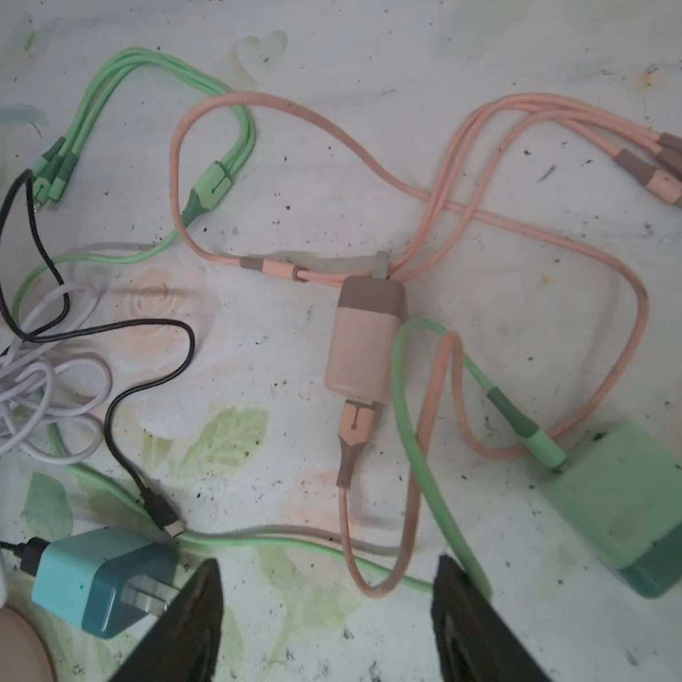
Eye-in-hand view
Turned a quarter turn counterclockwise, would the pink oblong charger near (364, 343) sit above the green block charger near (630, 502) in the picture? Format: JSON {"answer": "no"}
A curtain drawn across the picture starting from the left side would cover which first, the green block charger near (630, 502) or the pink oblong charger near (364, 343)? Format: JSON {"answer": "the pink oblong charger"}
